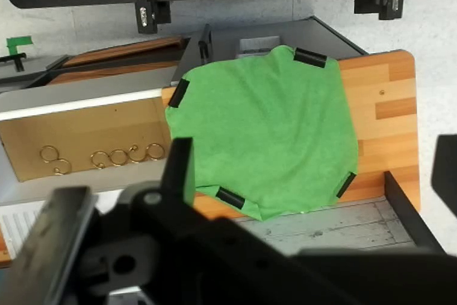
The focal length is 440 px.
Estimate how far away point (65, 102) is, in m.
0.759
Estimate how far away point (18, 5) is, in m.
0.520
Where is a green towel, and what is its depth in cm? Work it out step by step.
Pixel: (261, 113)
Edge pixels: (243, 58), (282, 213)
Span in the image = sqrt((282 - 243)^2 + (213 - 58)^2) = 160 px
Actual span ≈ 27.6 cm
Depth = focal length * actual span / span in the image = 440 * 27.6 / 160 = 75.9 cm
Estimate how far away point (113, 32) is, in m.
1.284
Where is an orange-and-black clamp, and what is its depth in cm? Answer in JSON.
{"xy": [151, 10], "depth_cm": 48.2}
